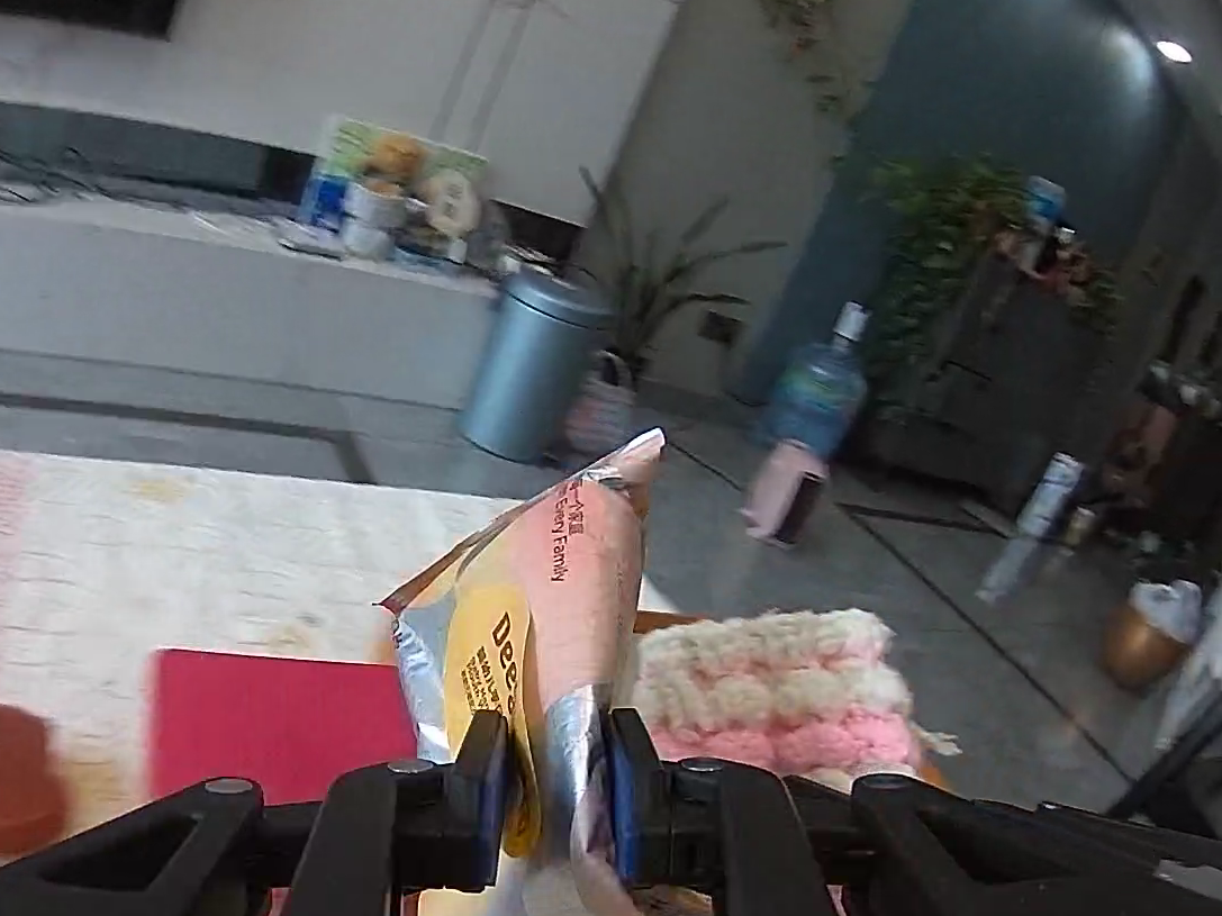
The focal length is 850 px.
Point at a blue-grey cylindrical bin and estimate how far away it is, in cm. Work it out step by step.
Position in the image: (551, 328)
Edges: (505, 457), (566, 282)
Apparent size = sqrt((566 - 505)**2 + (457 - 282)**2) = 185 px
Actual size ~ 41.3 cm
Distance from the camera = focal length * actual size / apparent size = 850 * 41.3 / 185 = 189.8 cm
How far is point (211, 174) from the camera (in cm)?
166.7
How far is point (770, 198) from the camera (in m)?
2.330
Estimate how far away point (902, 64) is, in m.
2.193
